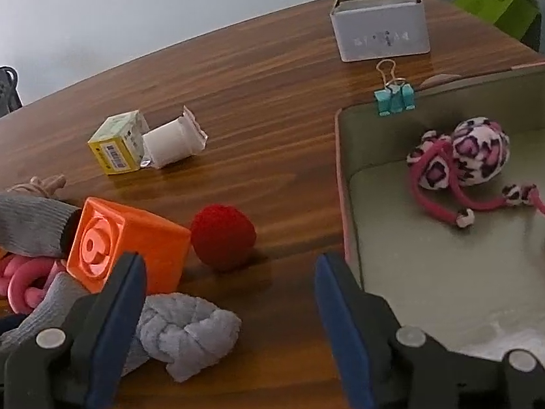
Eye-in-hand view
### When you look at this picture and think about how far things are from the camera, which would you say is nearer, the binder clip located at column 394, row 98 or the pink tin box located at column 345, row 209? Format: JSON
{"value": "pink tin box"}

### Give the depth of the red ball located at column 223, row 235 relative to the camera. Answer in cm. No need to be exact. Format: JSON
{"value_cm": 24}

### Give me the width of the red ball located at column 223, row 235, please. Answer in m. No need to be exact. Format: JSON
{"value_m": 0.04}

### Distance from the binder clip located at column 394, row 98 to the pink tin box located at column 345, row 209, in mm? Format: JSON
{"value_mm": 99}

